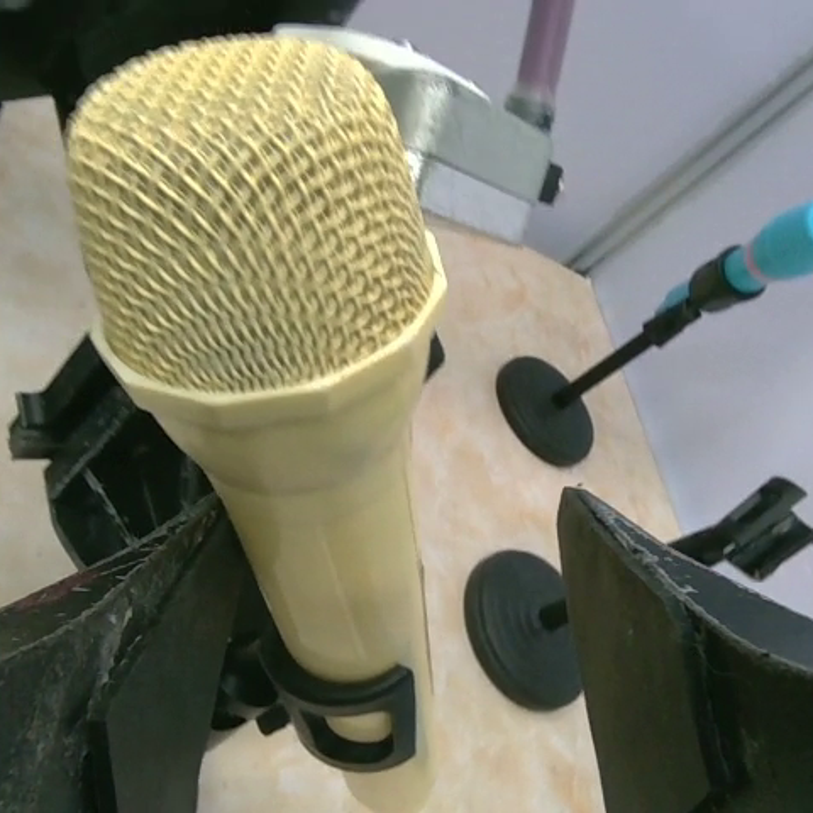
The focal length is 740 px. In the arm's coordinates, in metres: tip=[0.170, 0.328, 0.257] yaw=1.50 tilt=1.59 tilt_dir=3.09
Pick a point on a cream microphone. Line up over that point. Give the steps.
Cream microphone: pixel (259, 249)
Going straight down, the gripper lands at: (21, 778)
Error right in the image ≈ -0.057 m (measured in the arm's xy plane; from this camera angle, the point appears right of the landing spot)
Error up in the image ≈ -0.012 m (measured in the arm's xy plane; from this camera angle, the point appears above the landing spot)
Image right, in the arm's axes = (cos(yaw), sin(yaw)) = (cos(1.50), sin(1.50)) = (0.071, 0.997)
Image up, in the arm's axes = (-sin(yaw), cos(yaw)) = (-0.997, 0.071)
Move = error right × image right + error up × image up = -0.057 × (0.071, 0.997) + (-0.012) × (-0.997, 0.071) = (0.008, -0.058) m
Goal = tip + move = (0.170, 0.328) + (0.008, -0.058) = (0.178, 0.270) m
Length of the move = √(0.008² + (-0.058)²) = 0.059 m
Lined up already (within 0.02 m)? 0.059 ≥ 0.02, so no
